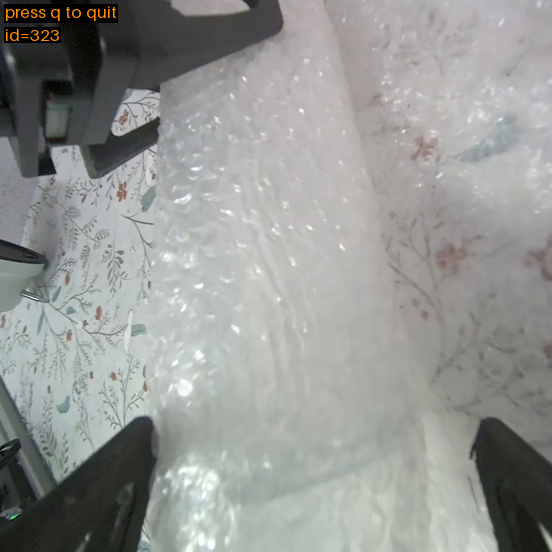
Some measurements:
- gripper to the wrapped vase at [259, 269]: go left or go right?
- Left.
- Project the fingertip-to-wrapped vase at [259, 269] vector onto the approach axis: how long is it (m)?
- Around 0.031m.
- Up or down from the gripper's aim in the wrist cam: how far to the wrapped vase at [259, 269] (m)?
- 0.035m up.
